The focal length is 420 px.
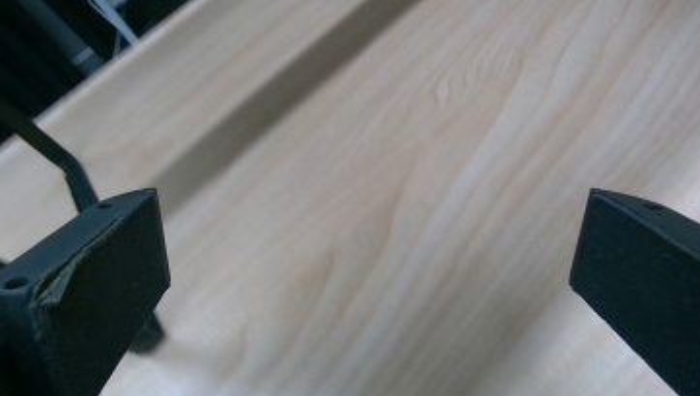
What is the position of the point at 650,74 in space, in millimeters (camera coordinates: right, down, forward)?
(122, -50, 175)

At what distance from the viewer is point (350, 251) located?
169mm

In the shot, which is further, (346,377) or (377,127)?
(377,127)

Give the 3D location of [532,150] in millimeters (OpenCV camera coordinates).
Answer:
(73, -19, 172)

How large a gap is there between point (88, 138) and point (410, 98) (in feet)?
0.77

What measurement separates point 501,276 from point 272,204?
10.7 centimetres

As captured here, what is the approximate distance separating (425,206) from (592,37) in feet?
0.38

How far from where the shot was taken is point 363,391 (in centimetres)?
13.8

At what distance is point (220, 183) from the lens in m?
0.22

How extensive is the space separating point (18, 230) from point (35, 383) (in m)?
0.27

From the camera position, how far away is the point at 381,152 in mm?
198

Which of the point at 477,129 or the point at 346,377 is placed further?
the point at 477,129

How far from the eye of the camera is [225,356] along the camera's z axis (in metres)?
0.16

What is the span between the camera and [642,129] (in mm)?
162

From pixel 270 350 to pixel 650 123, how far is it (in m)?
0.17

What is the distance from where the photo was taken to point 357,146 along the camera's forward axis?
20.5 centimetres

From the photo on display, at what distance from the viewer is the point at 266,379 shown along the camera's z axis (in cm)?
15.0

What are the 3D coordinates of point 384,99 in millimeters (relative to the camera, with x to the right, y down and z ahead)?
(18, -51, 219)

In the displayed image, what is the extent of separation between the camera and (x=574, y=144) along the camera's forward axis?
0.17 metres

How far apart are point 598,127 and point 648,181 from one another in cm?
2.9

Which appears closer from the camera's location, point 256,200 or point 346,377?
point 346,377
